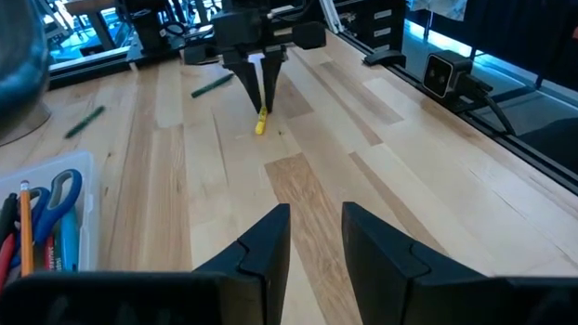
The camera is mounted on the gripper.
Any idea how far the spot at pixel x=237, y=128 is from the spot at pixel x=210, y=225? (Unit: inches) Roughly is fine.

About 6 in.

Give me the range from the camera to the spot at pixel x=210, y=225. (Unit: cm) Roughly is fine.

About 28 cm.

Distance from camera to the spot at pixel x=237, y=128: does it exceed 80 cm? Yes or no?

No.

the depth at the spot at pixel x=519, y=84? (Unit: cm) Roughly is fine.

About 191 cm.

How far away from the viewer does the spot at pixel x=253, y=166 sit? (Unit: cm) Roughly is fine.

About 34 cm.

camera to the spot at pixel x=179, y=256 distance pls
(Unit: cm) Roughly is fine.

About 26 cm.

